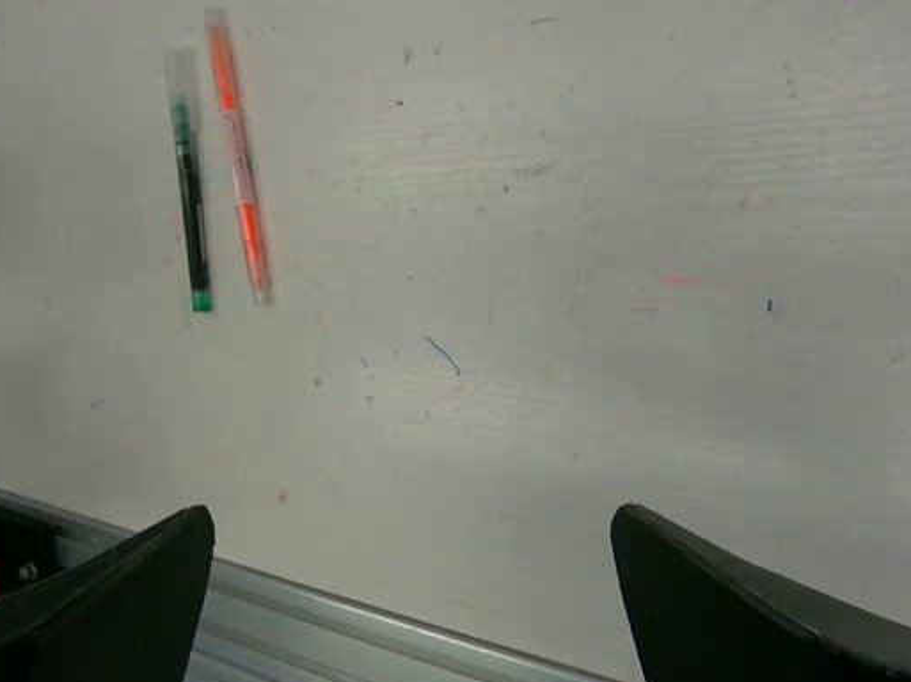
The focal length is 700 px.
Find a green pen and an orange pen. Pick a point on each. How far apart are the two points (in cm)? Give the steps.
Green pen: pixel (180, 57), depth ≈ 37.0 cm
Orange pen: pixel (215, 16), depth ≈ 35.3 cm
Gap in the image plane ≈ 2.7 cm
Depth gap = 37.0 − 35.3 = 1.7 cm
Distance = √(gap in the image plane² + depth gap²) = √(2.7² + 1.7²) = 3.2 cm
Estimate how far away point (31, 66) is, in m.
0.432
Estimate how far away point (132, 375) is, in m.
0.430
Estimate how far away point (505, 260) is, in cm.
29.7
